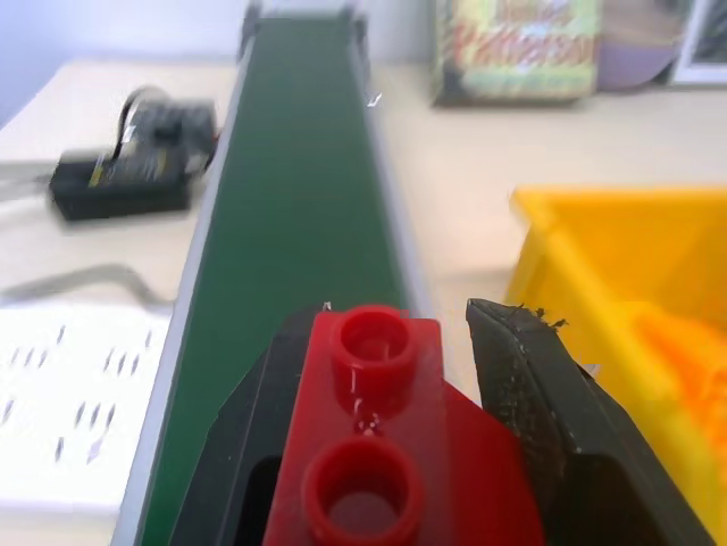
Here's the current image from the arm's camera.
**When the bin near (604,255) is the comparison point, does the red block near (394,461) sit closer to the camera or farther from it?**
closer

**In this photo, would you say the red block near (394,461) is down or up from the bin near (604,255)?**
down

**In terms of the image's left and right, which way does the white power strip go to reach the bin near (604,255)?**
right

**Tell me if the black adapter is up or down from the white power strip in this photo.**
up

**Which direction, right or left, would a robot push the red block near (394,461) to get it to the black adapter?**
left

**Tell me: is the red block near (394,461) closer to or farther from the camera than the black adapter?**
closer

